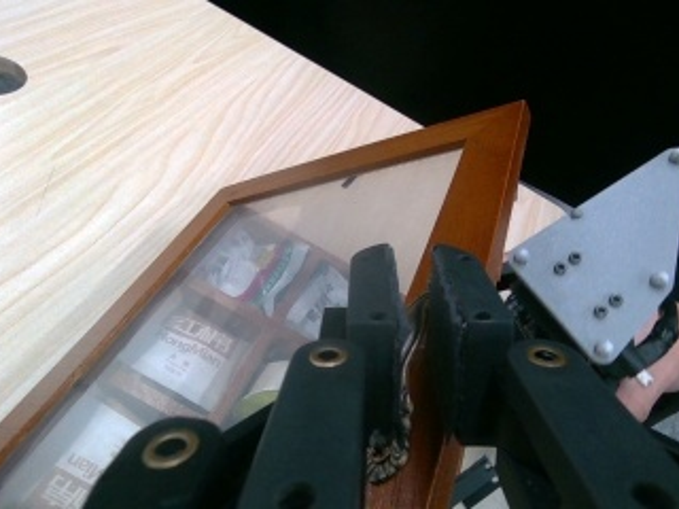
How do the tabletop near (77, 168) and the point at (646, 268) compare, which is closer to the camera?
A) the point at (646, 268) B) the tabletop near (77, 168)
A
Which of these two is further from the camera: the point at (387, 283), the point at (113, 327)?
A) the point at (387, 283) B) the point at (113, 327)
B
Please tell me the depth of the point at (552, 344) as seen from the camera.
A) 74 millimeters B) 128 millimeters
A
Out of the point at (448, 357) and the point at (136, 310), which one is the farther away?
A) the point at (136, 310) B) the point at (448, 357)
A
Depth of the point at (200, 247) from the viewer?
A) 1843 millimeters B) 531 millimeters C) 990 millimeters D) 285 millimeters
D
